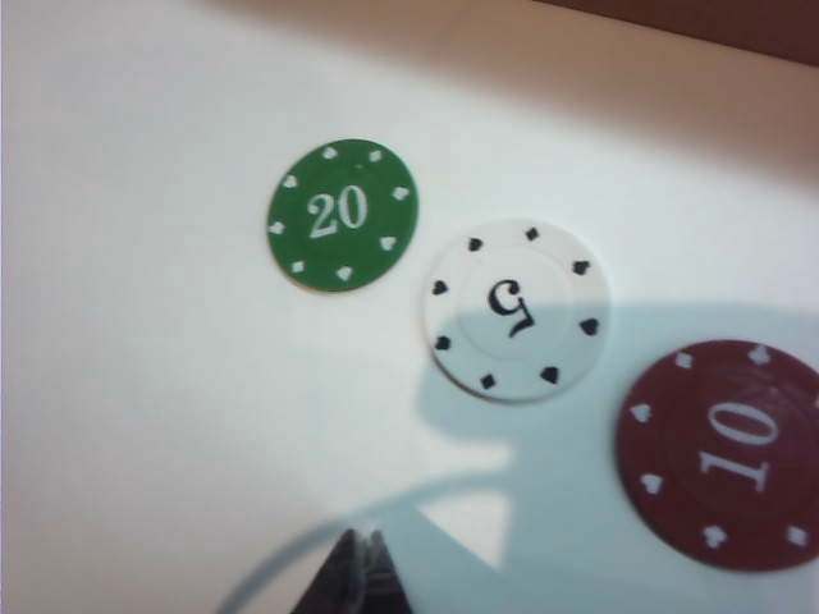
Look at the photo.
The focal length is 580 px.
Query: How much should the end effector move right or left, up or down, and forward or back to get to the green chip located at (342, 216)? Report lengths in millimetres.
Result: 10 mm left, 27 mm up and 68 mm forward, gripper frame.
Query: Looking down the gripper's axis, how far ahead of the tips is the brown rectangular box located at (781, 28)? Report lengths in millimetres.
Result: Roughly 64 mm ahead of the tips.
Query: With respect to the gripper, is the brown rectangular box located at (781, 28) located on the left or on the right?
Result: That's right.
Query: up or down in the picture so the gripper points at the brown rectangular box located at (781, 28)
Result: In the picture, up.
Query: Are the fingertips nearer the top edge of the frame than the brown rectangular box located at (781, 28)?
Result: No.
